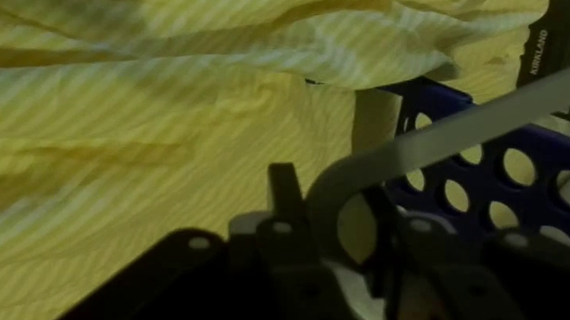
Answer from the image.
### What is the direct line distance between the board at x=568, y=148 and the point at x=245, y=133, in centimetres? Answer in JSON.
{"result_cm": 16.9}

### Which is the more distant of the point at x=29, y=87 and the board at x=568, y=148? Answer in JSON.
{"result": "board at x=568, y=148"}

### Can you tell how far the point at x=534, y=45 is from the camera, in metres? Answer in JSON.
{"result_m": 0.545}

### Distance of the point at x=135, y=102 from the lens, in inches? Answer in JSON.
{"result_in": 9.7}

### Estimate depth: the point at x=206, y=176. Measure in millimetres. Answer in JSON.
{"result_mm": 321}

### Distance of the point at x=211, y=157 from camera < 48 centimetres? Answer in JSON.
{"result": true}

